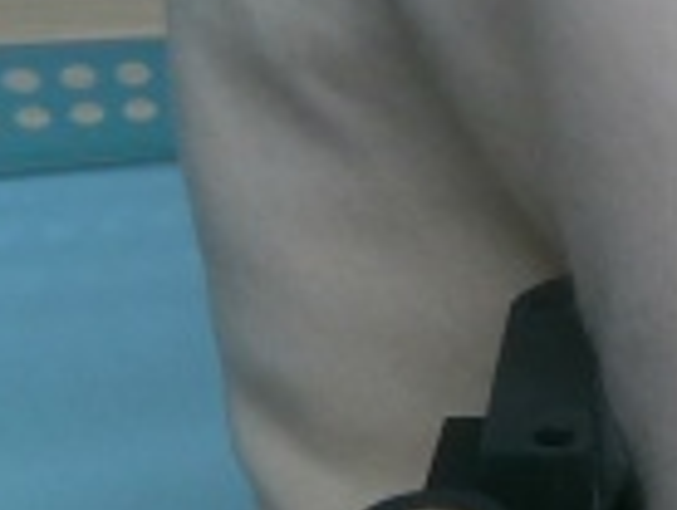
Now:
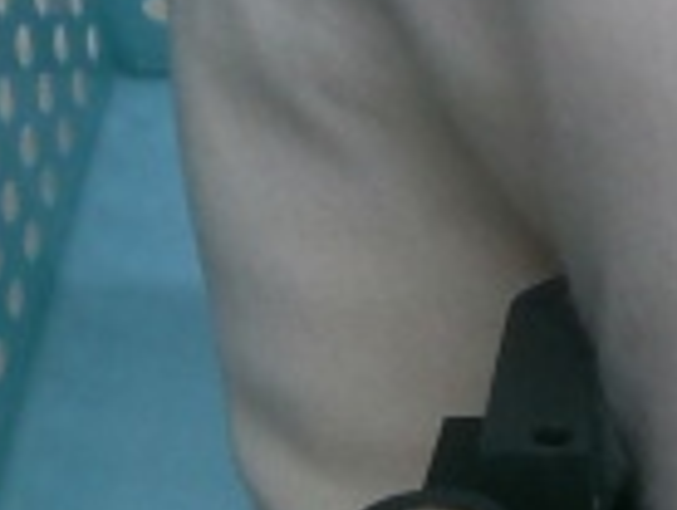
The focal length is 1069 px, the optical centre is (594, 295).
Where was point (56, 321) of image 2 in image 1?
out of view
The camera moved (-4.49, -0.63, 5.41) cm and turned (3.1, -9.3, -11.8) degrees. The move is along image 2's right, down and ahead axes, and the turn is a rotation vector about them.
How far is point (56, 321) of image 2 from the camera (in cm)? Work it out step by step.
Match in image 1: out of view, so can't triangulate
Depth: about 25.2 cm
